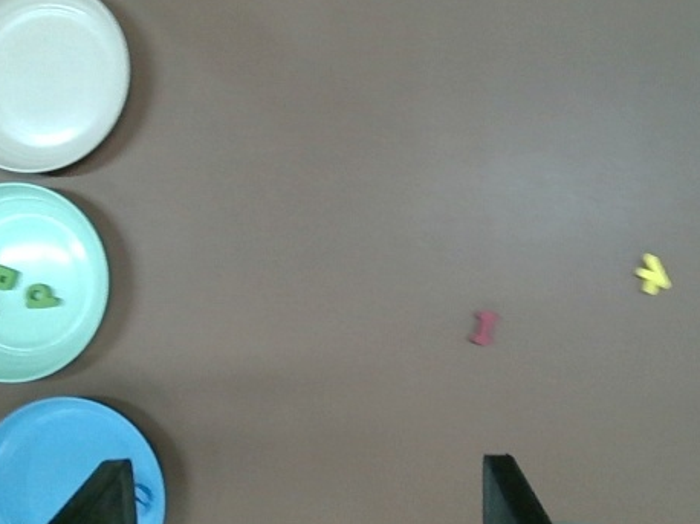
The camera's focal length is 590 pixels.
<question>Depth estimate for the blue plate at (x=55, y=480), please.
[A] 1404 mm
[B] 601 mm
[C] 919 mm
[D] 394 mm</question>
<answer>B</answer>
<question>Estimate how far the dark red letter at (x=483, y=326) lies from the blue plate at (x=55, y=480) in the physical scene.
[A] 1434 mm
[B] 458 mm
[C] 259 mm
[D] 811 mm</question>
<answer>B</answer>
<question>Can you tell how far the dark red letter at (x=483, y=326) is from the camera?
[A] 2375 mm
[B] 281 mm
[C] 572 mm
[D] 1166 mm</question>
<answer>C</answer>
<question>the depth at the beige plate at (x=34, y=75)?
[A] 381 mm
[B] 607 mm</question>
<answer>B</answer>
